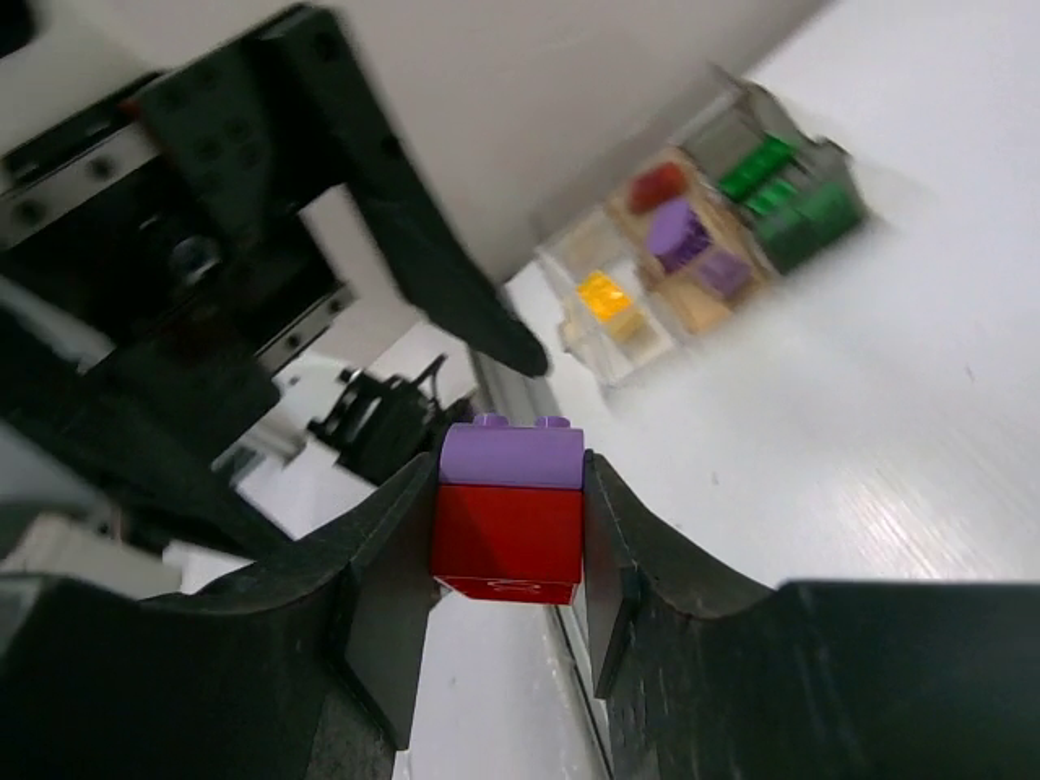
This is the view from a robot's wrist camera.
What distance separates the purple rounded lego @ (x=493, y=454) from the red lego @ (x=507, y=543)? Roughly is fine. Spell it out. Two centimetres.
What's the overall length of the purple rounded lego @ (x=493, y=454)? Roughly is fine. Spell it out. Three centimetres.
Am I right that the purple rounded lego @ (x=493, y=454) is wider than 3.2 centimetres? Nope.
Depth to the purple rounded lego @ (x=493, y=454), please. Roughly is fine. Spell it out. Fourteen centimetres.
